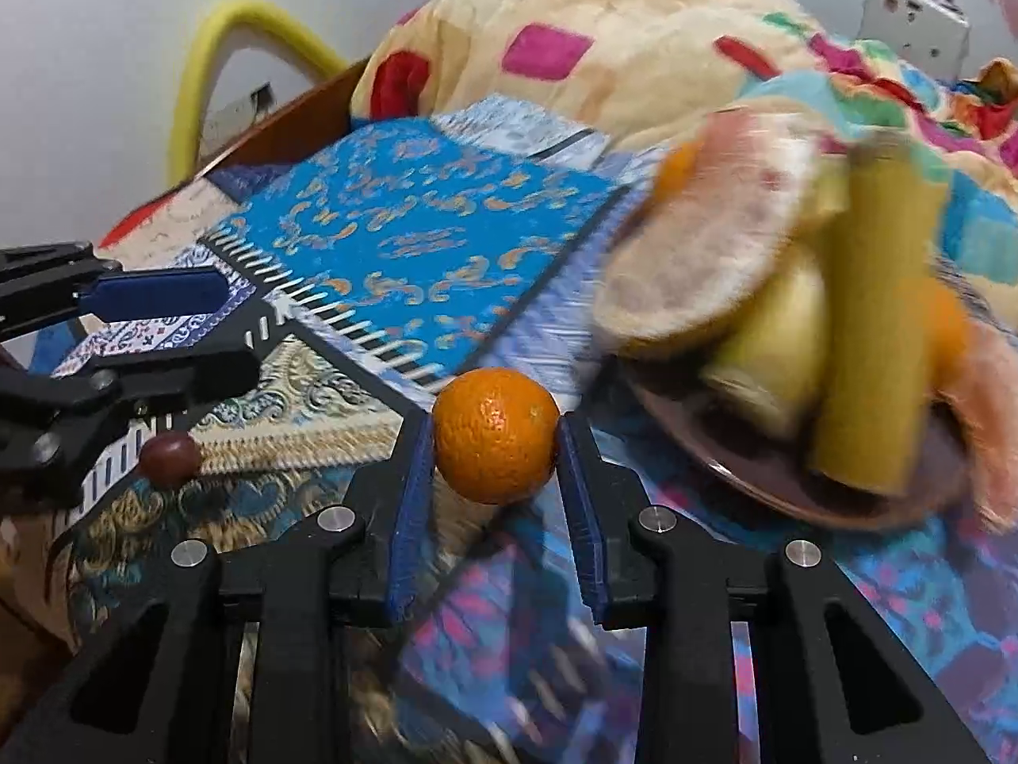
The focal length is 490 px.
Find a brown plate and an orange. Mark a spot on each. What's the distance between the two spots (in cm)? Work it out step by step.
Brown plate: pixel (766, 468), depth: about 13.6 cm
Orange: pixel (493, 418), depth: about 11.1 cm
Gap in the image plane: about 9.3 cm
Depth gap = 13.6 - 11.1 = 2.5 cm
Distance = sqrt(gap in the image plane^2 + depth gap^2) = sqrt(9.3^2 + 2.5^2) = 9.6 cm
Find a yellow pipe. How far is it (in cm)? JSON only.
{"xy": [242, 9], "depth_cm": 91.2}
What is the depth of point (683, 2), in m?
0.587
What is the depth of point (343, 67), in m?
1.286
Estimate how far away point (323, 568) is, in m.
0.065
